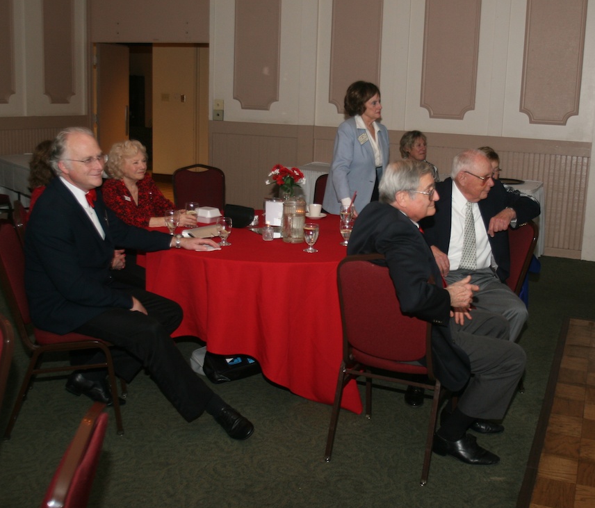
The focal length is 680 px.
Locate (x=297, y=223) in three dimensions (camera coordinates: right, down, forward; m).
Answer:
(0.00, -0.15, 3.32)

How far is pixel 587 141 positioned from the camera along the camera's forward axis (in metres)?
6.41

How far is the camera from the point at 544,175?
21.8ft

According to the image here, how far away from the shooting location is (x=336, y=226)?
3.85m

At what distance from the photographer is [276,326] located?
120 inches

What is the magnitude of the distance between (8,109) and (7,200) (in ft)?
6.12

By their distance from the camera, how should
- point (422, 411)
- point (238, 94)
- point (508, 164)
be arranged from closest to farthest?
point (422, 411)
point (508, 164)
point (238, 94)

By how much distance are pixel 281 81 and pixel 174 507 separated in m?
5.93

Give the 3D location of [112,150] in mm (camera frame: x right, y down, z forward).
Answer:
(-1021, -573, 3784)

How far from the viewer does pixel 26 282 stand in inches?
111

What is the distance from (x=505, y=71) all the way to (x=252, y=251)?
445 cm

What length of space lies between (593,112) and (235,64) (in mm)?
3873

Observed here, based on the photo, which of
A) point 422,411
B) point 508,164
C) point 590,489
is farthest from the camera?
point 508,164

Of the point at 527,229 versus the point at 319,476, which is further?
the point at 527,229

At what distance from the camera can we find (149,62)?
16.4m

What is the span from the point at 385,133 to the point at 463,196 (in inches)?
62.1

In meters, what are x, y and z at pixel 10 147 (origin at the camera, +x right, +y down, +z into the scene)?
(-3.31, -1.23, 7.90)

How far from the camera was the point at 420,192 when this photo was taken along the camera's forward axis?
8.55ft

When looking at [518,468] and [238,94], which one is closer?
[518,468]

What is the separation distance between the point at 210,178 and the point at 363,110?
1229mm

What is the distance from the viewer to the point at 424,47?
22.5 feet

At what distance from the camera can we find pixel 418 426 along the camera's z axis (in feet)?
10.2

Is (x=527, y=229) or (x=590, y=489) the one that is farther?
(x=527, y=229)
